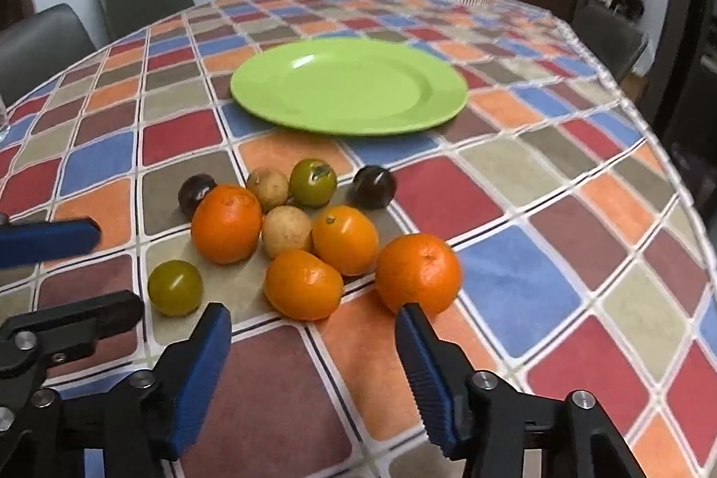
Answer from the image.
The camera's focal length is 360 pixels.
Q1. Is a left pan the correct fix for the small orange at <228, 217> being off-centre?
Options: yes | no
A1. yes

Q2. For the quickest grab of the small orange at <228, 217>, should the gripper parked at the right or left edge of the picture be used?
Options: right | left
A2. left

